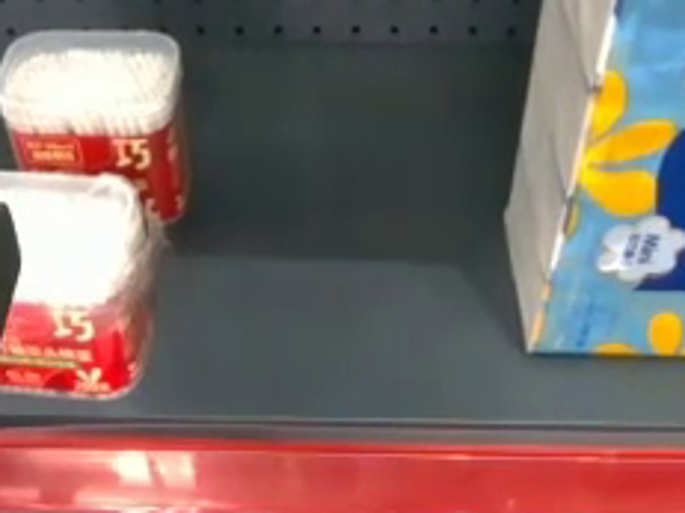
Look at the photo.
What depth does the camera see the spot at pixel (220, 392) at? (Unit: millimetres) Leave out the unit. 433
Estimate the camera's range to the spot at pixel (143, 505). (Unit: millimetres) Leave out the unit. 444
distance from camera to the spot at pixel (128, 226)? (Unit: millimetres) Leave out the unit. 402
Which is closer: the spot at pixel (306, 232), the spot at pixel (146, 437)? spot at pixel (146, 437)
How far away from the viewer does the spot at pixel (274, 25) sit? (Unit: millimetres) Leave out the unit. 611
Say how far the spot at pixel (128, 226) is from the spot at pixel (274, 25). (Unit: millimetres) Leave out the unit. 252
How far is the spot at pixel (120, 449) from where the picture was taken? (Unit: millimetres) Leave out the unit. 428
